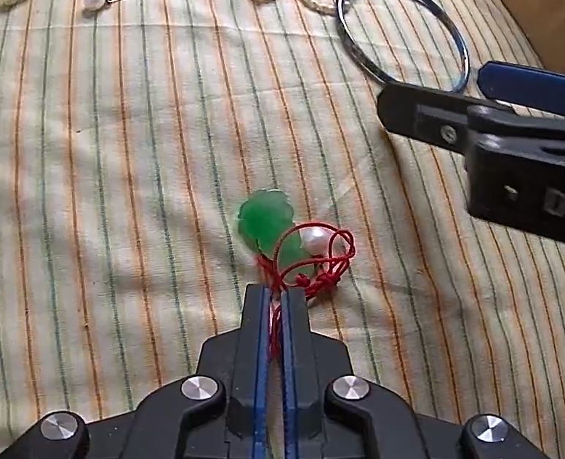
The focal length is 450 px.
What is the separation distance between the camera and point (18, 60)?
0.441 ft

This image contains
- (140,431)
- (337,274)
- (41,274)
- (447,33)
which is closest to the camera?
(140,431)

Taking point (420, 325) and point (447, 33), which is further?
point (447, 33)

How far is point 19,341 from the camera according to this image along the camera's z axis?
4.42 inches

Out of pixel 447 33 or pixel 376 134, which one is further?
pixel 447 33

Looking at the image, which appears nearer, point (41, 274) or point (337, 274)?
point (41, 274)

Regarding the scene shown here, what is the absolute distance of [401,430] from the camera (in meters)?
0.073

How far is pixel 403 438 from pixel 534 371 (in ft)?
0.374

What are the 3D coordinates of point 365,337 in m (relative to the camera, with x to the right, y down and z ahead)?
(0.026, 0.035, 0.139)

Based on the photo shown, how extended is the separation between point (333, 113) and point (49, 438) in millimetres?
138

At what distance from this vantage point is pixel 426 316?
14.6 centimetres

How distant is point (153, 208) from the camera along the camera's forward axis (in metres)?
0.135

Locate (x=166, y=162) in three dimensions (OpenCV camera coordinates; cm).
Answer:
(-3.7, -2.1, 14.0)

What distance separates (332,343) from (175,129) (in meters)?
0.086

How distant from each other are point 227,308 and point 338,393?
5.7 cm

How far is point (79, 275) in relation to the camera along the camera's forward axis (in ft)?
0.402

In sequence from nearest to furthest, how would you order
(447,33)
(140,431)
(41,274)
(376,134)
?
(140,431) → (41,274) → (376,134) → (447,33)

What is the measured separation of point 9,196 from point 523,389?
195 millimetres

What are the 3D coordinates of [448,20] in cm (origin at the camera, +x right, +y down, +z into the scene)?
(8.5, -10.3, 19.7)

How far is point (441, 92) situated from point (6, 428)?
17.1 centimetres

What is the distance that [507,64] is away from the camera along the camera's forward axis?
0.179 meters

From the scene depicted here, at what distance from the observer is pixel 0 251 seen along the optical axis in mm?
118

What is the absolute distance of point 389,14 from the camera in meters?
0.188
